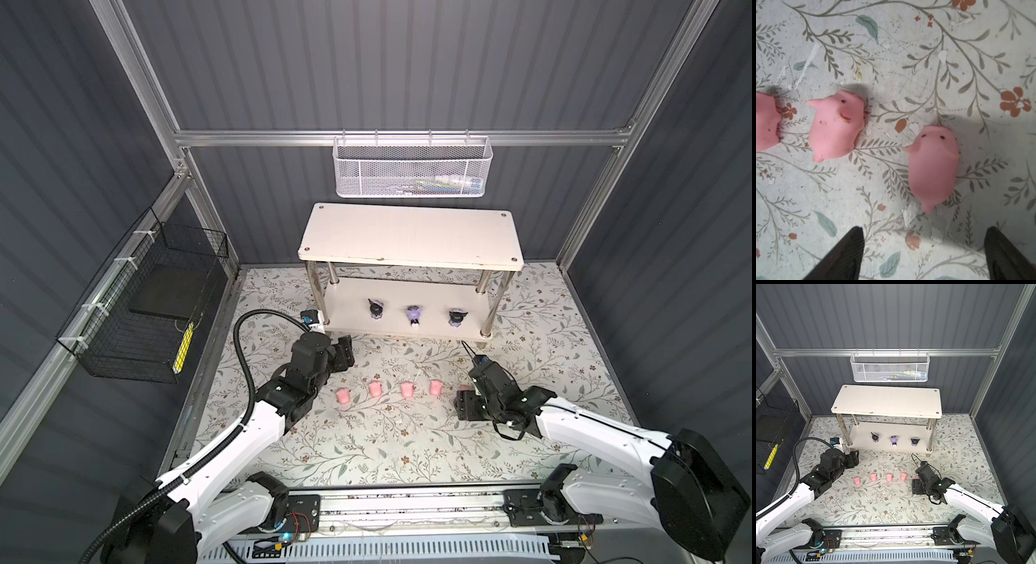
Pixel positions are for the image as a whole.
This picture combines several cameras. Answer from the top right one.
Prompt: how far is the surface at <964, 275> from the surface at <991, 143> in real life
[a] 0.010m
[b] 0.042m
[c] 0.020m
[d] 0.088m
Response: [d] 0.088m

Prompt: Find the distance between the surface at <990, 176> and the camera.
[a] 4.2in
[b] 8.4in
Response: [a] 4.2in

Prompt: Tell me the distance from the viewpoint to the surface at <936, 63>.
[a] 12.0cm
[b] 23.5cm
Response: [a] 12.0cm

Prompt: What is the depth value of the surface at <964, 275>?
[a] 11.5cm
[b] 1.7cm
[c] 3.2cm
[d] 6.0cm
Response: [a] 11.5cm

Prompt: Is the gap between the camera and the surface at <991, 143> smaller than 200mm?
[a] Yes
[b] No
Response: [a] Yes

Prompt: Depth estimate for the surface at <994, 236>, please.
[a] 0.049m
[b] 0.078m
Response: [b] 0.078m

